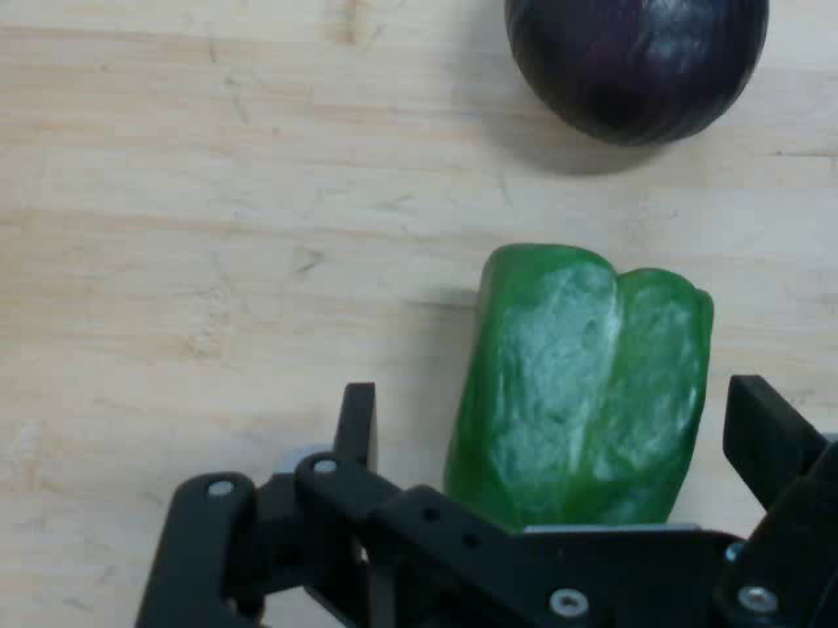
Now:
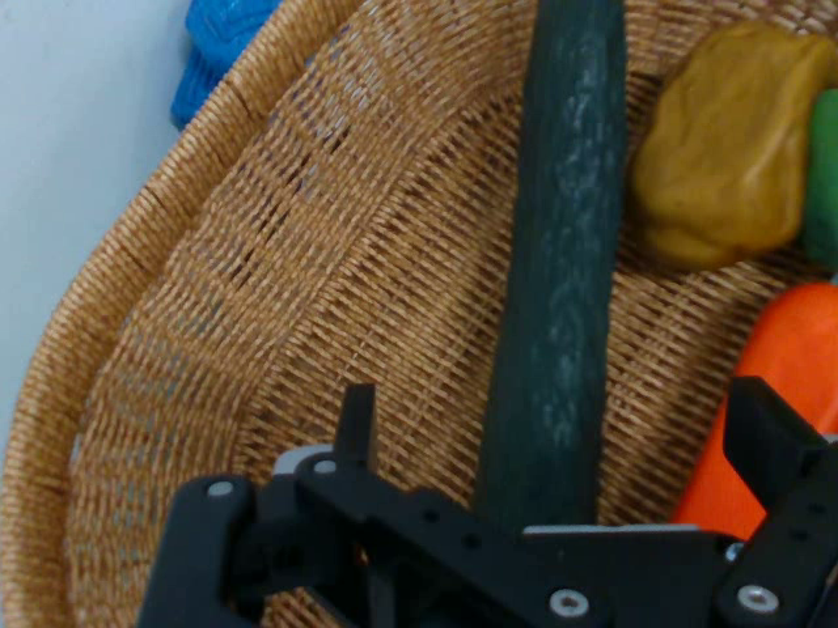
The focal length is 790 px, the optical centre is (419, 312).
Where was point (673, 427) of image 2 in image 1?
out of view
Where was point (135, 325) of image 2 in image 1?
out of view
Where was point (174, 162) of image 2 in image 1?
out of view
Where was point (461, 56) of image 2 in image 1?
out of view
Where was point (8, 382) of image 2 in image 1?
out of view
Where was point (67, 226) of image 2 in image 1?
out of view
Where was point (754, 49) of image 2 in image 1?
out of view
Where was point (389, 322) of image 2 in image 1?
out of view
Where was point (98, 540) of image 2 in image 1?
out of view
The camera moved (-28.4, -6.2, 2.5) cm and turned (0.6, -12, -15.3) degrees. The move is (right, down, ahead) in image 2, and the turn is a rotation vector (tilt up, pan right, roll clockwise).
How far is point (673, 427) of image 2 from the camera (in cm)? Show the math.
Match in image 1: out of view, so can't triangulate
Depth ~ 28.0 cm
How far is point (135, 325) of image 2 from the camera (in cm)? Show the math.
Match in image 1: out of view, so can't triangulate
Depth ~ 27.7 cm
